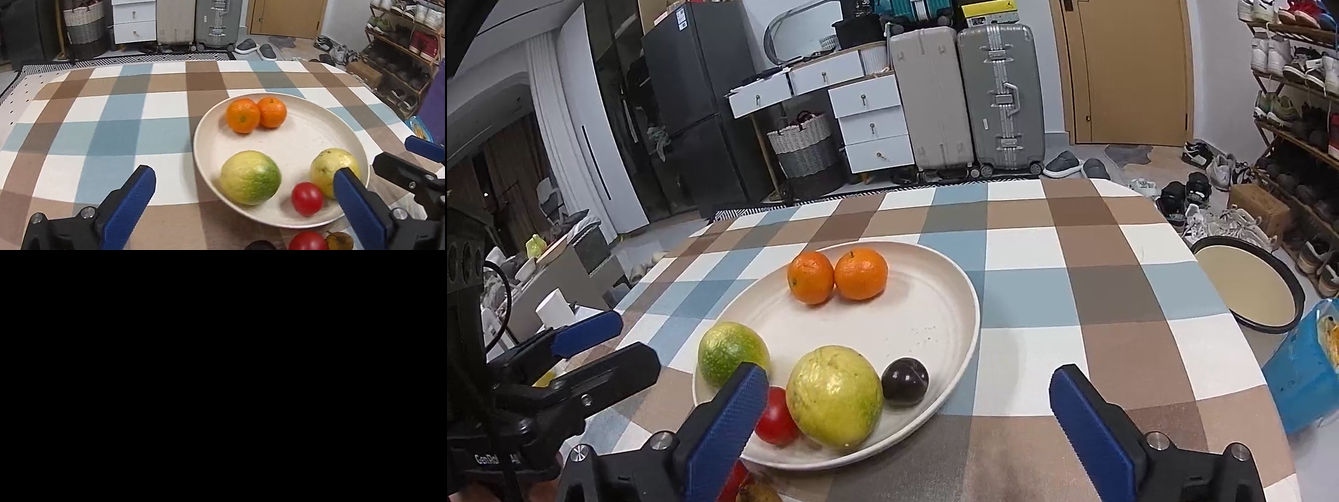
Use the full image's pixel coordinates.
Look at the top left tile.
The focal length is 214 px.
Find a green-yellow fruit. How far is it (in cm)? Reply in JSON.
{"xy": [251, 177], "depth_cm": 19.4}
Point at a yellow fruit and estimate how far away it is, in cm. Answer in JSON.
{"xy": [330, 166], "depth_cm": 21.5}
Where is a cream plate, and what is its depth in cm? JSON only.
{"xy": [320, 131], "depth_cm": 33.6}
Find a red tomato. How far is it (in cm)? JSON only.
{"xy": [307, 198], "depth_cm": 20.4}
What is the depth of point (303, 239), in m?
0.166
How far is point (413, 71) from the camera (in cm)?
142.2
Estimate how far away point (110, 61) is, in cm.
160.2
